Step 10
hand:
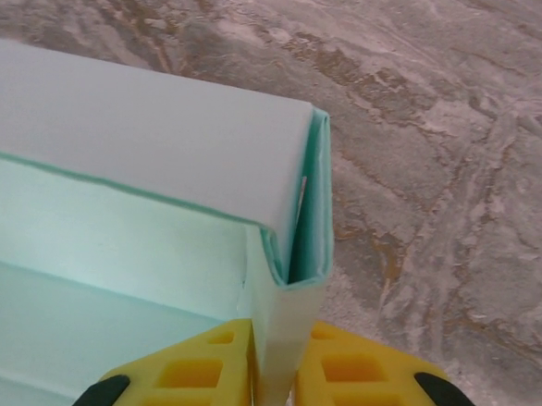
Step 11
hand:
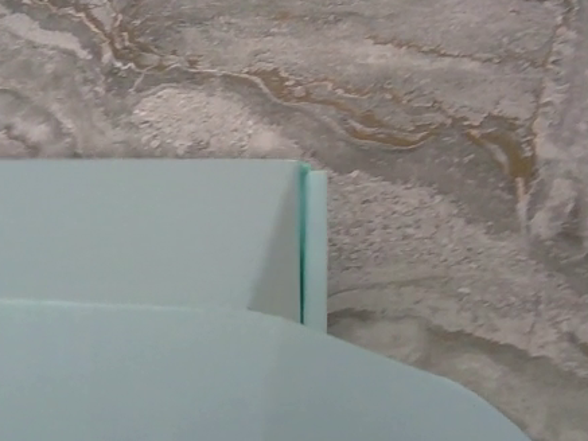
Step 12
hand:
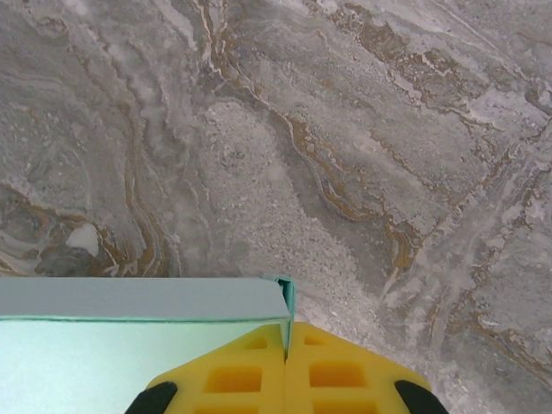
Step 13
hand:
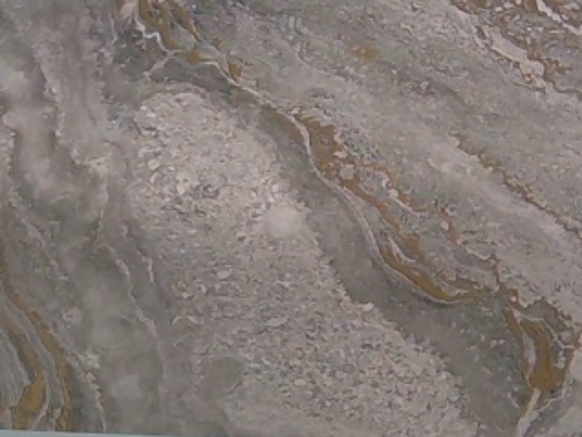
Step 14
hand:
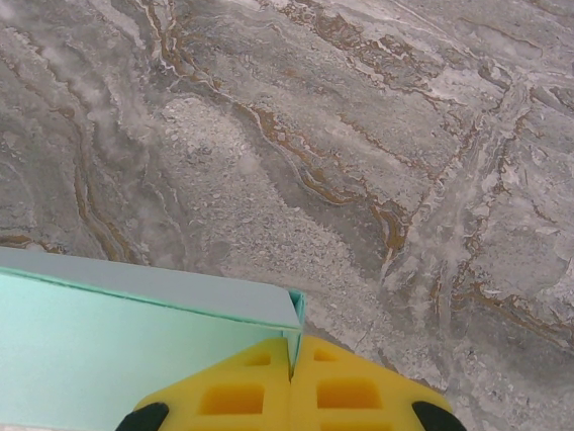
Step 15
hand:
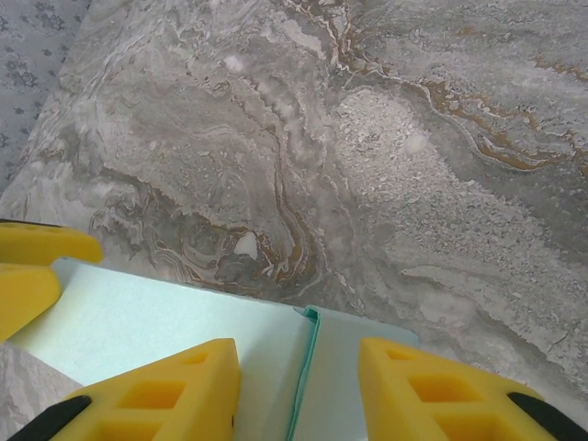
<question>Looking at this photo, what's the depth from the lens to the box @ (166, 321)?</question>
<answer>about 12.0 centimeters</answer>
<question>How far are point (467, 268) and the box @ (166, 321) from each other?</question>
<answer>about 13.6 centimeters</answer>
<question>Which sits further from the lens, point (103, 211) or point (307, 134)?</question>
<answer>point (103, 211)</answer>
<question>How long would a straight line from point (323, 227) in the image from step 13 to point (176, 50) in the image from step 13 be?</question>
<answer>about 8.5 centimeters</answer>
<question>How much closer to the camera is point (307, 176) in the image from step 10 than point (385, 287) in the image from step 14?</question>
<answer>13.5 centimeters</answer>
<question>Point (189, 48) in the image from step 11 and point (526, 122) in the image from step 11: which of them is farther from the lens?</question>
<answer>point (189, 48) in the image from step 11</answer>
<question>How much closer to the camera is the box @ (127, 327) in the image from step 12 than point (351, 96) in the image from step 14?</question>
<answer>16.9 centimeters</answer>
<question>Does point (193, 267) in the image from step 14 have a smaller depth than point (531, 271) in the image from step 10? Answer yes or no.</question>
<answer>yes</answer>
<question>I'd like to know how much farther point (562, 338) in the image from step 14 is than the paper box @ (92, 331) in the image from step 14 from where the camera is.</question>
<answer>about 12.9 centimeters</answer>
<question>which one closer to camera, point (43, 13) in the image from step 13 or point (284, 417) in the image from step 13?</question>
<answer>point (284, 417) in the image from step 13</answer>
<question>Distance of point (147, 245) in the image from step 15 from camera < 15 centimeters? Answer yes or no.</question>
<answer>no</answer>
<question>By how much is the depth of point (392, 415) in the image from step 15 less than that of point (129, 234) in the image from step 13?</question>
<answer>16.7 centimeters</answer>
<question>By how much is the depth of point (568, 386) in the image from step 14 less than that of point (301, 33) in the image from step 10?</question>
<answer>6.4 centimeters</answer>
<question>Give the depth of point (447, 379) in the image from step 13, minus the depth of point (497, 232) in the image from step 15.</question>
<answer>5.1 centimeters</answer>
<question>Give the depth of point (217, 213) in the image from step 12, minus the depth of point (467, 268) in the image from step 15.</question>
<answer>5.5 centimeters</answer>
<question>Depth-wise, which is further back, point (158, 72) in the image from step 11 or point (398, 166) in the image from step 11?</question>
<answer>point (158, 72) in the image from step 11</answer>
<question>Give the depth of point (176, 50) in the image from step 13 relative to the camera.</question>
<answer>about 26.3 centimeters</answer>
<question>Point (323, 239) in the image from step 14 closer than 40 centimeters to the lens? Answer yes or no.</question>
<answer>yes</answer>
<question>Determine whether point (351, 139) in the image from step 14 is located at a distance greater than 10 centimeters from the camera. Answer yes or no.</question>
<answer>yes</answer>
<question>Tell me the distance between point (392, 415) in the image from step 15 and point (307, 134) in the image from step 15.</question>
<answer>about 21.0 centimeters</answer>
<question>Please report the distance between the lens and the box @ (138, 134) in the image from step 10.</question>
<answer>about 8.1 centimeters</answer>
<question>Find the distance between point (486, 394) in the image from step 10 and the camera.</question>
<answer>about 22.2 centimeters</answer>
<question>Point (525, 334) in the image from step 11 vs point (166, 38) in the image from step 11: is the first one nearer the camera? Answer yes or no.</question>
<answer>yes</answer>
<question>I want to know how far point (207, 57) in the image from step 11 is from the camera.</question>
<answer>about 24.1 centimeters</answer>
